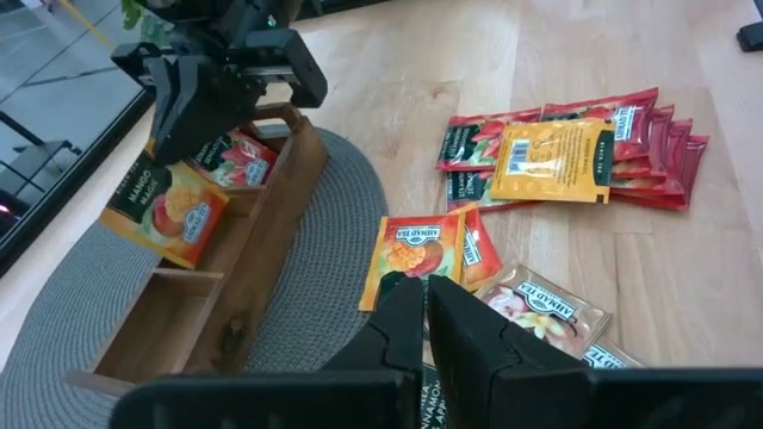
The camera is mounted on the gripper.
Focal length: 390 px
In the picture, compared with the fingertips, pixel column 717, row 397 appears lower.
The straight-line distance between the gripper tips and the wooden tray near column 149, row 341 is 25.5 cm.
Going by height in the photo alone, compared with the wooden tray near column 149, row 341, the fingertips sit higher.
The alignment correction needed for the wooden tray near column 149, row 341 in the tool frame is 18.1 cm left and 12.2 cm down.
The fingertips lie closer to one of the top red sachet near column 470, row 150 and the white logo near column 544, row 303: the white logo.
